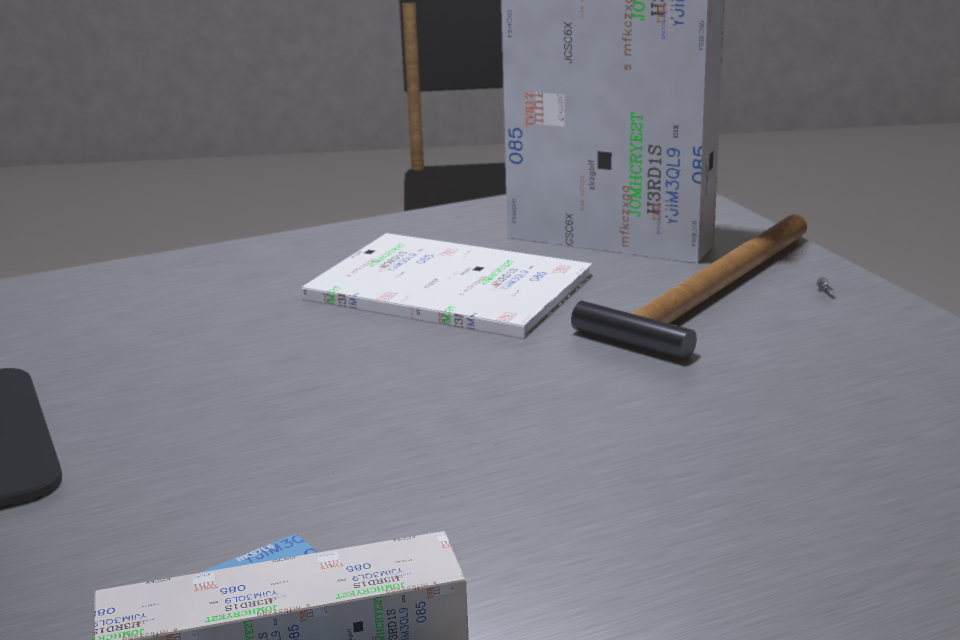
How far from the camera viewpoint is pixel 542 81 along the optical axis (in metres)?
1.28

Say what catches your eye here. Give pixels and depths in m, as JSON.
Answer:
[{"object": "book", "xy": [450, 284], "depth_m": 1.223}]

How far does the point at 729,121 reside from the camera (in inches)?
182.95

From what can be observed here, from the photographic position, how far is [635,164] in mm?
1272

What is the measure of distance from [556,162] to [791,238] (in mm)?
248

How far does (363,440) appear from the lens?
3.208ft

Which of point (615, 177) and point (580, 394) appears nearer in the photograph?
point (580, 394)

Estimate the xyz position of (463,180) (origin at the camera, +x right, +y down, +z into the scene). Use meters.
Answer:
(-0.035, -0.297, 2.766)

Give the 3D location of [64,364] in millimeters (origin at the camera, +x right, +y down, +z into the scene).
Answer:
(-358, 38, 1118)

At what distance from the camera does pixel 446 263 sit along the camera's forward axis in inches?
50.10

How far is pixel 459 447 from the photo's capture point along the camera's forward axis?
3.160 feet

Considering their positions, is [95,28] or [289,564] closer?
[289,564]

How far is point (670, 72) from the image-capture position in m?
1.22

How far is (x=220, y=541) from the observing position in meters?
0.86

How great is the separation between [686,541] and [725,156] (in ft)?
12.16

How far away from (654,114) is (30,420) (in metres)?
0.63

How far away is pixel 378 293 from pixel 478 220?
24.7cm

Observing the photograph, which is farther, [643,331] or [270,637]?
[643,331]
